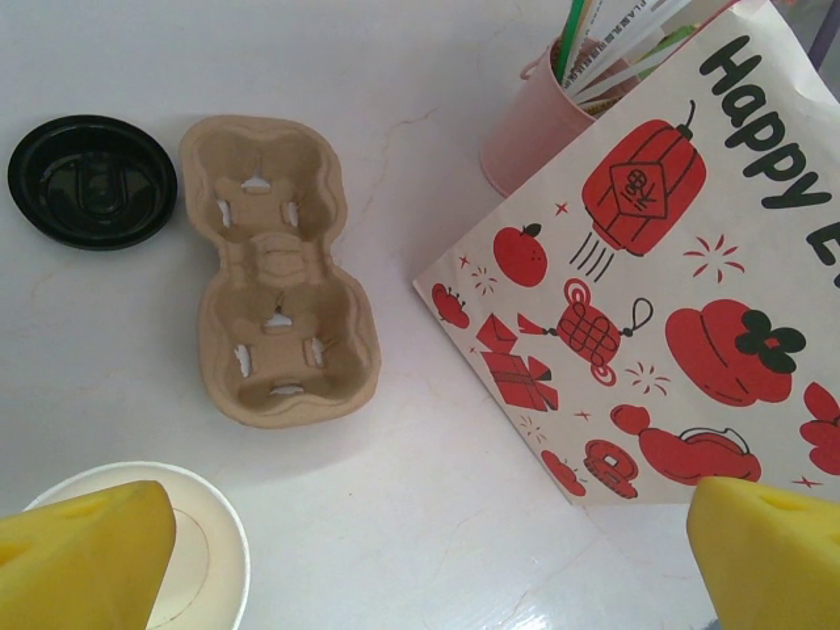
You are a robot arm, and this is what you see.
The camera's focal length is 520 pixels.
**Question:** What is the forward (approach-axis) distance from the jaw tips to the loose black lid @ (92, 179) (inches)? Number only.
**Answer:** 10.5

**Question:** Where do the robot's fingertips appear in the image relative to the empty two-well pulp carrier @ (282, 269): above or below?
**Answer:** below

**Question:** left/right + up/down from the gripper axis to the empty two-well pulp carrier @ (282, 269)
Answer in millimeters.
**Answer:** 89 left, 43 down

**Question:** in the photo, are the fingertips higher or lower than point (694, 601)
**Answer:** higher

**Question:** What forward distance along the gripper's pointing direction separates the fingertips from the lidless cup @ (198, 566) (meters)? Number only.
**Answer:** 0.122

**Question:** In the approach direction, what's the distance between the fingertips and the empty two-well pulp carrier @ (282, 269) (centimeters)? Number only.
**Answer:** 23.3

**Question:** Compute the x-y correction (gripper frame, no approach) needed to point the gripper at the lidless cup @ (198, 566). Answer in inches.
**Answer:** 4.9 left, 6.8 down

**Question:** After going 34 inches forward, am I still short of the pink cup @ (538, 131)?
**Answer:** no

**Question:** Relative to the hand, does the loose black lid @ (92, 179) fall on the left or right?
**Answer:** left

